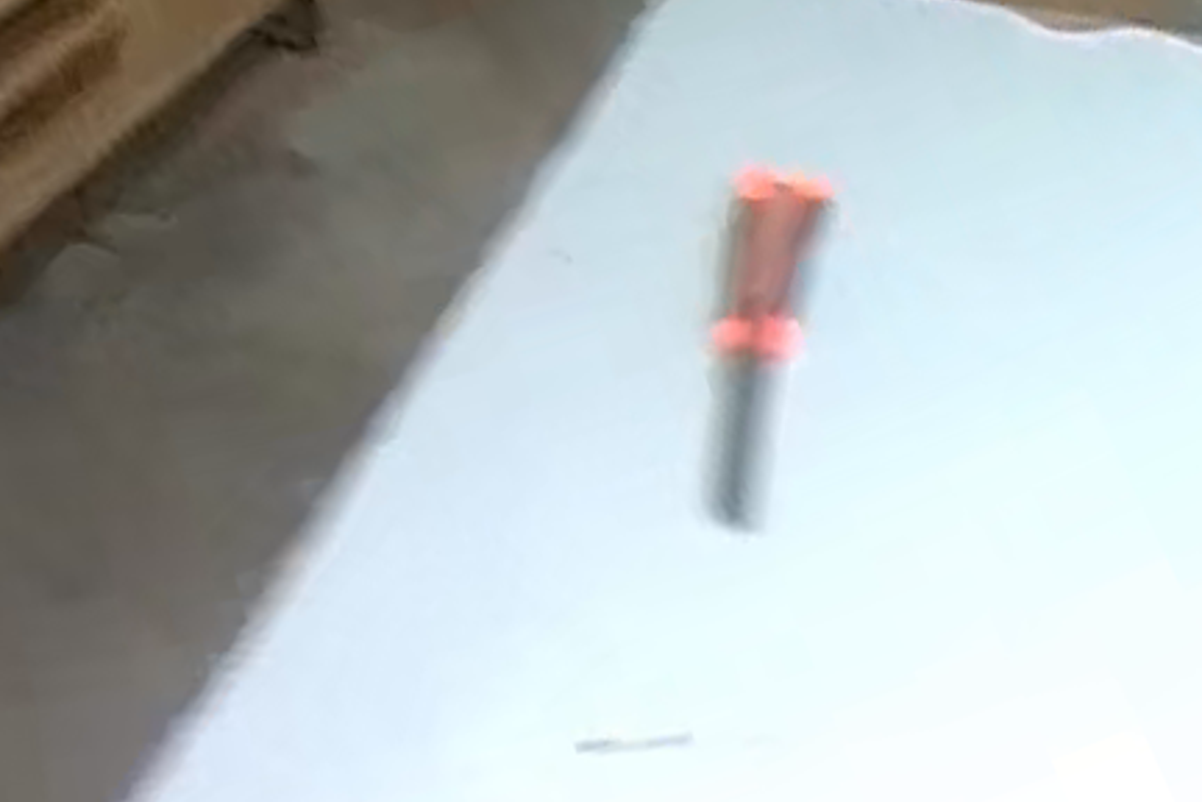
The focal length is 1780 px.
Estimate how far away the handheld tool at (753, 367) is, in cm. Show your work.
Edges: (796, 174), (716, 521)
Real size across the view ≈ 15.8 cm
Size in the image = √((796 - 716)² + (521 - 174)²) = 356 px
Distance from the camera = focal length × real size / size in the image = 1780 × 15.8 / 356 = 79.0 cm
